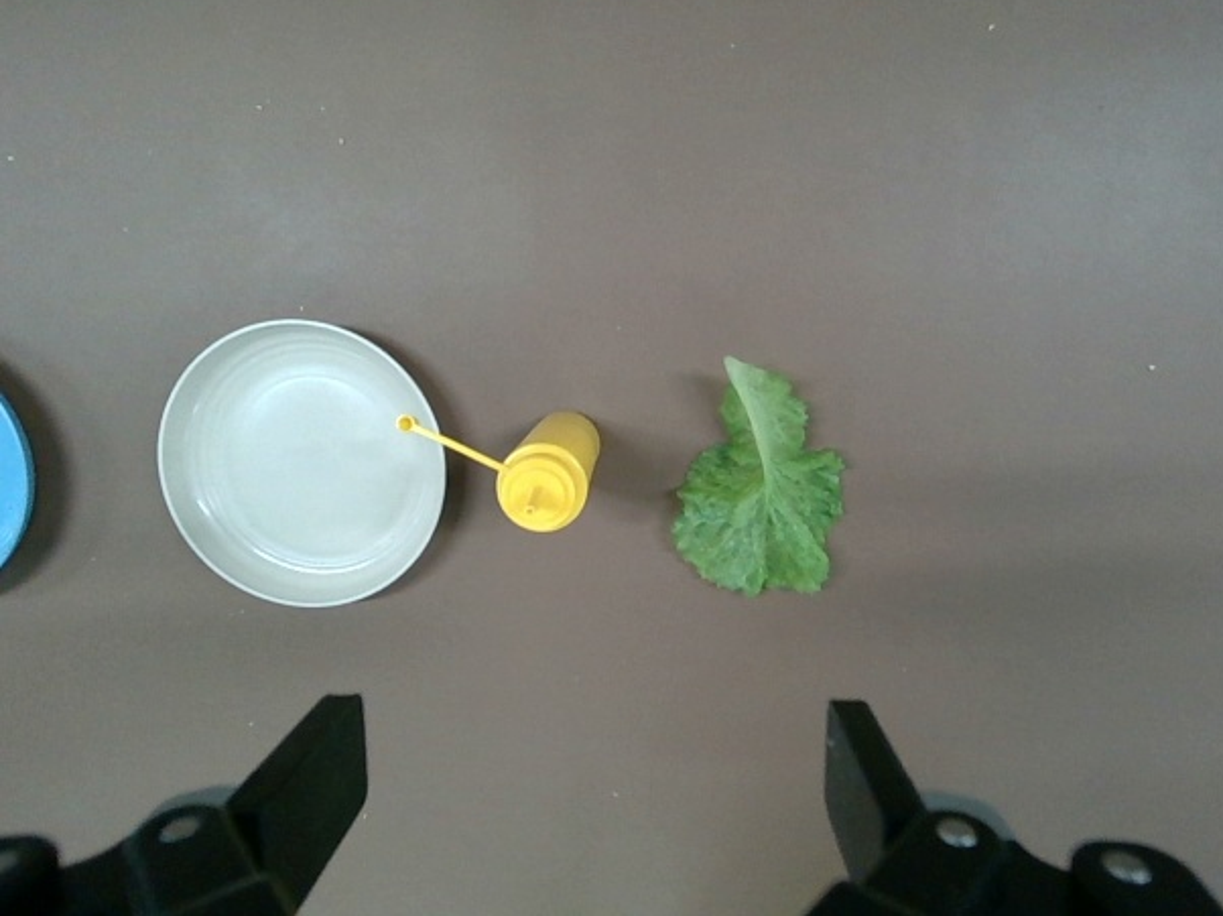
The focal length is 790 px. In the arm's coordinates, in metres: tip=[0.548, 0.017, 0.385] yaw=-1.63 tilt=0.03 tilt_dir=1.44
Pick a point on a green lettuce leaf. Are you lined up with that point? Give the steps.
Green lettuce leaf: at (760, 494)
Going straight down, the gripper lands at: (653, 454)
Gap right in the picture ≈ 0.072 m
Gap up in the picture ≈ -0.025 m
Picture right, in the arm's axes = (cos(yaw), sin(yaw)) = (cos(-1.63), sin(-1.63)) = (-0.059, -0.998)
Picture up, in the arm's axes = (-sin(yaw), cos(yaw)) = (0.998, -0.059)
Move = gap right × picture right + gap up × picture up = 0.072 × (-0.059, -0.998) + (-0.025) × (0.998, -0.059) = (-0.029, -0.070) m
Target = tip + move = (0.548, 0.017) + (-0.029, -0.070) = (0.519, -0.053) m
Length of the move = √((-0.029)² + (-0.070)²) = 0.076 m
Lined up (within 0.02 m)? 0.076 ≥ 0.02, so no
